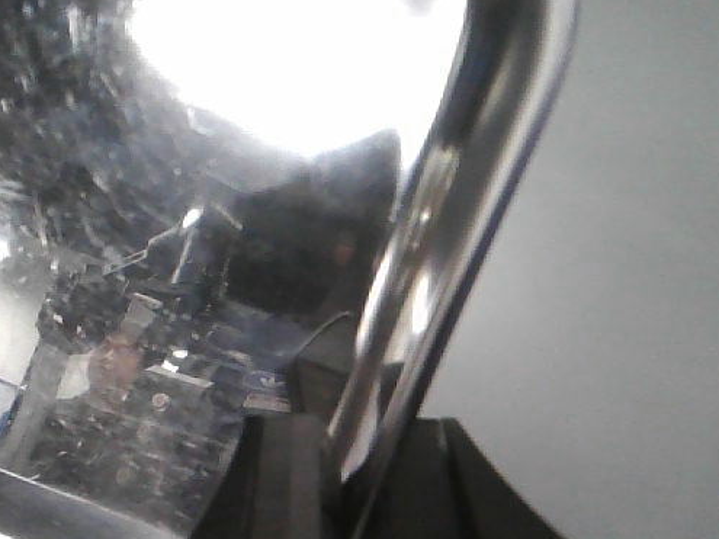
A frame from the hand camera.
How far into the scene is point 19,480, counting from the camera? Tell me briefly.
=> Roughly 18.3 centimeters.
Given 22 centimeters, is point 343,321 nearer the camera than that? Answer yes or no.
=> Yes.
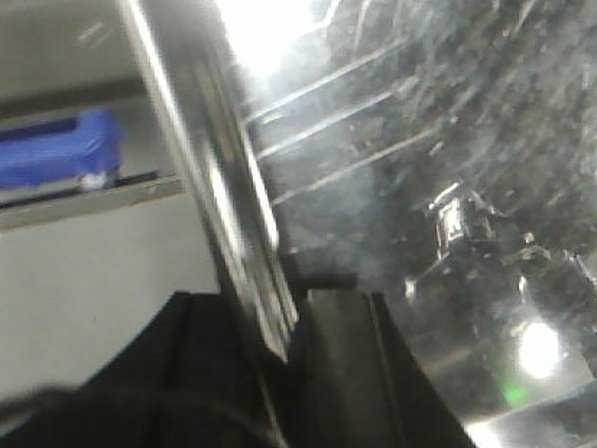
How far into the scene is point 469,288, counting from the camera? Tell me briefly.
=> Roughly 16.6 centimeters.
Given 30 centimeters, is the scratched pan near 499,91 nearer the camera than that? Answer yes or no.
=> Yes.
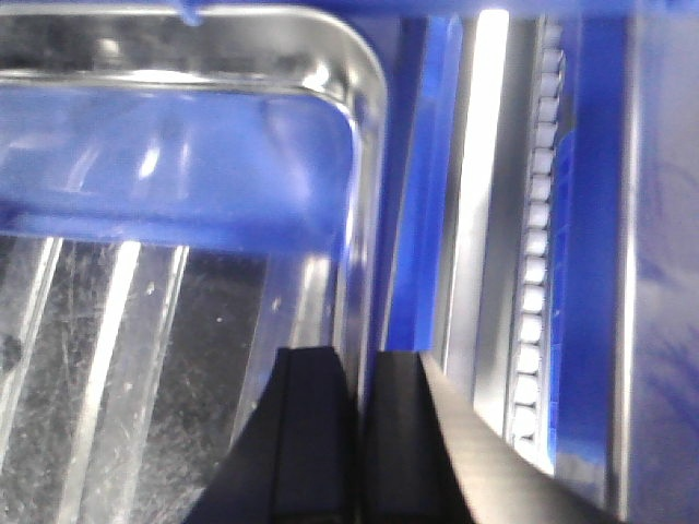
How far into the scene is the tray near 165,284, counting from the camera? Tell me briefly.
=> Roughly 28.9 centimeters.
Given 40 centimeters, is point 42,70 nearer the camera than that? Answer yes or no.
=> Yes.
